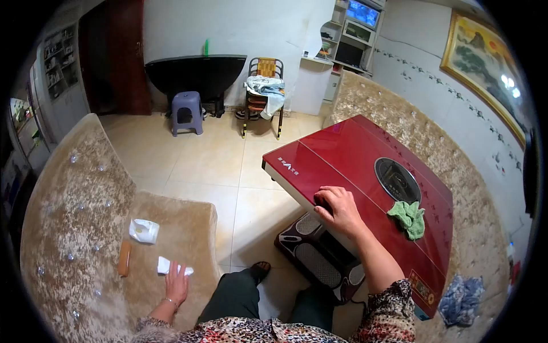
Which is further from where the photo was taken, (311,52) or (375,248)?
(311,52)

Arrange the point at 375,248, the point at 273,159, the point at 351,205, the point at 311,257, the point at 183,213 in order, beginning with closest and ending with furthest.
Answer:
the point at 375,248, the point at 351,205, the point at 273,159, the point at 183,213, the point at 311,257

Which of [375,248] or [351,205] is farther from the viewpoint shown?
[351,205]

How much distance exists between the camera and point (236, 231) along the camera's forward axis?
41.95 inches

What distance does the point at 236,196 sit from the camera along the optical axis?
126.1 cm

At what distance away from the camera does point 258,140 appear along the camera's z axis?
1746mm

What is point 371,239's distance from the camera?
0.343 metres

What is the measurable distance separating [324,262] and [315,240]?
0.150m

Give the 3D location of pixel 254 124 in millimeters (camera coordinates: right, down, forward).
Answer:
(-174, -549, 1962)

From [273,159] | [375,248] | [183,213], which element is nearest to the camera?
[375,248]

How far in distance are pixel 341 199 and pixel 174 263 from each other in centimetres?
63.6

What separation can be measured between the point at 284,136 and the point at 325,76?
1002mm

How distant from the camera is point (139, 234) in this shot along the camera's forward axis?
555 millimetres

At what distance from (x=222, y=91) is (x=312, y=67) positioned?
1086mm

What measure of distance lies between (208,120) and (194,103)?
1.190 feet

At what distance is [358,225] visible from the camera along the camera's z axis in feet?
1.193

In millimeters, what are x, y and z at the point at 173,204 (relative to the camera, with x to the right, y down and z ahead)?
(-456, 149, 738)

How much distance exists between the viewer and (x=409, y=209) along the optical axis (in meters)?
0.444

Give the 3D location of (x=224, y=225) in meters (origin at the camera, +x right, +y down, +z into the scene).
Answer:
(-0.296, 0.342, 1.089)

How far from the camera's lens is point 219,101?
6.159 feet

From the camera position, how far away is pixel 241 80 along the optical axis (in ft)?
5.865

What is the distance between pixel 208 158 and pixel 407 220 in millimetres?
1484
